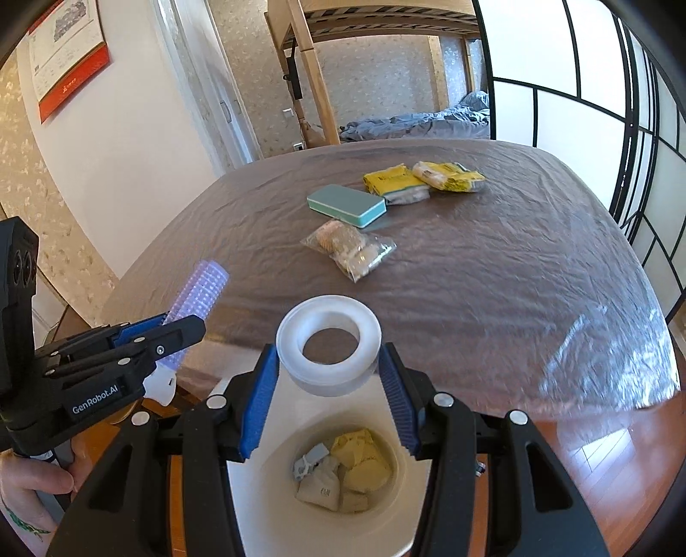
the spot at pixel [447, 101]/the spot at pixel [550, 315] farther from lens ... The spot at pixel [447, 101].
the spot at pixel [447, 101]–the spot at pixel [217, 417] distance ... 131.5 in.
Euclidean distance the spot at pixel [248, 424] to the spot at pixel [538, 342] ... 6.8 in.
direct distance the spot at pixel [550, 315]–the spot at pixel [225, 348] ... 9.9 in.
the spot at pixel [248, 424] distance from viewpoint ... 2.7 in.
